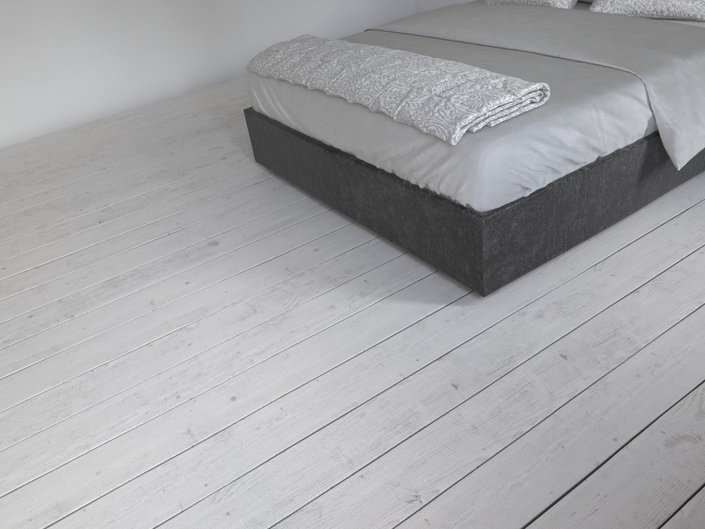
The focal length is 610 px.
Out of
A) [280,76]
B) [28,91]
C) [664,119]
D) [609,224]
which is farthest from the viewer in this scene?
[28,91]

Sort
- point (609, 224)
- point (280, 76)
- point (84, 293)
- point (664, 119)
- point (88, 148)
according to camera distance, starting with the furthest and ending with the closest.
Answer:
point (88, 148)
point (280, 76)
point (84, 293)
point (609, 224)
point (664, 119)

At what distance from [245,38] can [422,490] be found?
13.5 ft

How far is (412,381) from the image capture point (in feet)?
5.57

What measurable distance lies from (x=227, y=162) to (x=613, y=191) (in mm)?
1980

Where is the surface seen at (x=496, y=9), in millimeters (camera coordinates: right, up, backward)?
(646, 1133, -2736)

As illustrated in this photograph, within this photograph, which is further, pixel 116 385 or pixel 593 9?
pixel 593 9

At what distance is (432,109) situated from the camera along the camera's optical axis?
1868mm

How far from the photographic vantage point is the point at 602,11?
8.64 ft

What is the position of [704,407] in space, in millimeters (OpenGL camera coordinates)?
(861, -354, -1492)

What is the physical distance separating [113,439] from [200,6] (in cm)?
366

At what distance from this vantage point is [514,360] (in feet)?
5.64

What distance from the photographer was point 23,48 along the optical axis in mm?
3929

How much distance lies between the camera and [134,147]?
3.68m

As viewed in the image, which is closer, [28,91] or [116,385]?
[116,385]

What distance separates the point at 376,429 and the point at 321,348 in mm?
381

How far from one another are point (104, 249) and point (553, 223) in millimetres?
1831

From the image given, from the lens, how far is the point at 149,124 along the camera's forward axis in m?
4.04

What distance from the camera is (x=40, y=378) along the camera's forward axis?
193 centimetres

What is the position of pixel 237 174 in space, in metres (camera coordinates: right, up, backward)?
(-0.59, 0.45, -3.12)

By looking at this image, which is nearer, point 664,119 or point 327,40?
point 664,119

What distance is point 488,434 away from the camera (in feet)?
4.96

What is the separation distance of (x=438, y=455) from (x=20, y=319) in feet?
5.37
